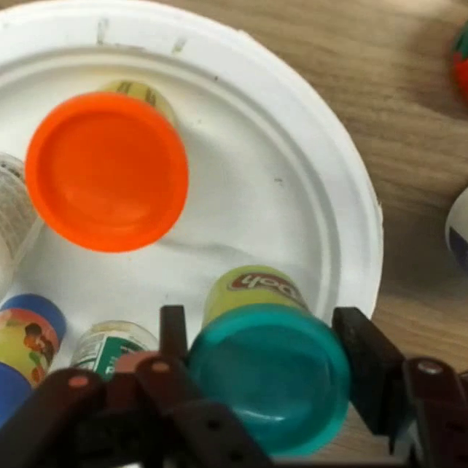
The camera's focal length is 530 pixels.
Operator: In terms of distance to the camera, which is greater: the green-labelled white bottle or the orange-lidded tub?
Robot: the green-labelled white bottle
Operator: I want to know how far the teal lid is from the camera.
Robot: approx. 160 millimeters
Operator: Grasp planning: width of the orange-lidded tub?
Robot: approx. 50 millimeters
